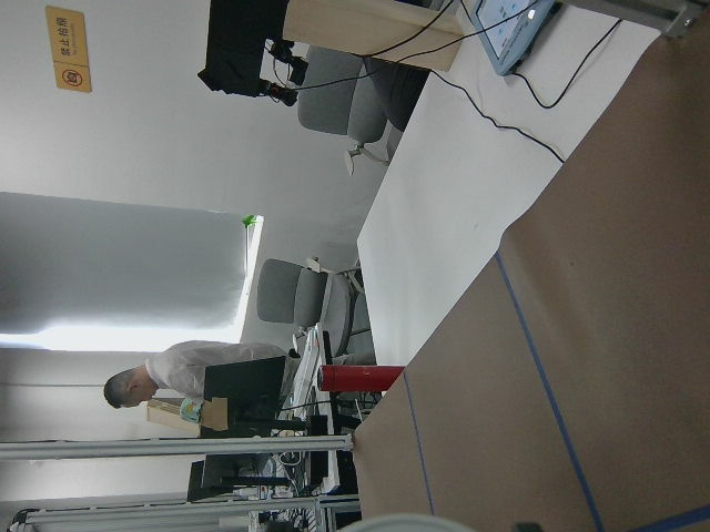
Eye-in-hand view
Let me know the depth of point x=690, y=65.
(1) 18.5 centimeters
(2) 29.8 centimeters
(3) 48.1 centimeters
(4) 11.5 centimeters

(3) 48.1 centimeters

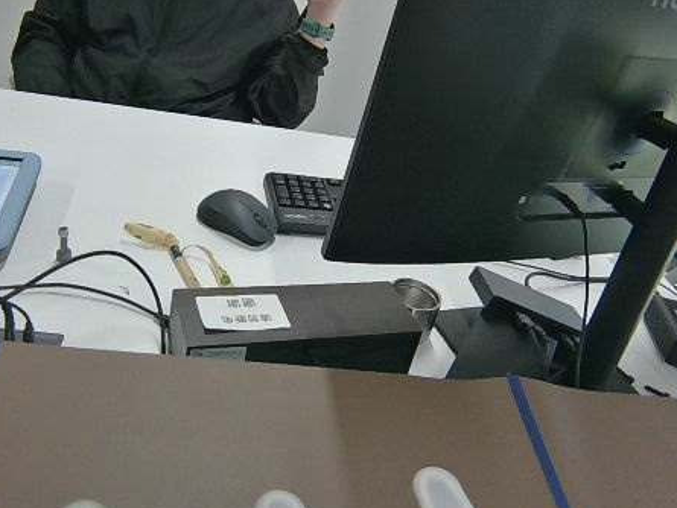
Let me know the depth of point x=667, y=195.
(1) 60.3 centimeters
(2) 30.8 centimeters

(1) 60.3 centimeters

